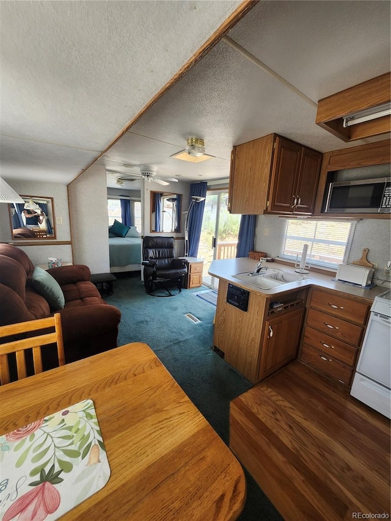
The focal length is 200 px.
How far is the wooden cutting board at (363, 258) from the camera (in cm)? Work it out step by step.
Edges: (352, 263), (373, 263)
True size ~ 22.5 cm
Size in the image = 373 - 352 = 21 px
Depth = focal length * true size / size in the image = 200 * 22.5 / 21 = 214.3 cm
